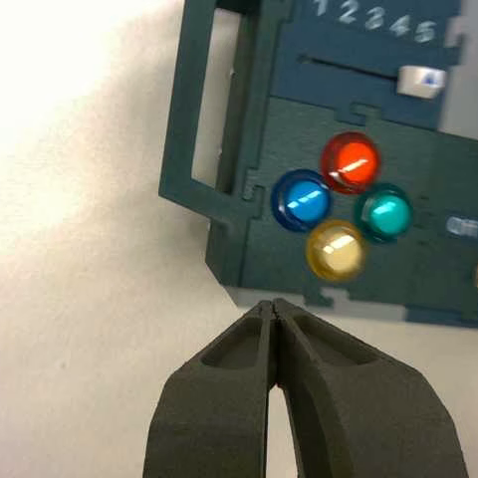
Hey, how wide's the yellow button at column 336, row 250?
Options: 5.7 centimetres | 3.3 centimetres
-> 3.3 centimetres
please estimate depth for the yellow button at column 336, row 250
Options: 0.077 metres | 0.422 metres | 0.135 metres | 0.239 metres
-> 0.239 metres
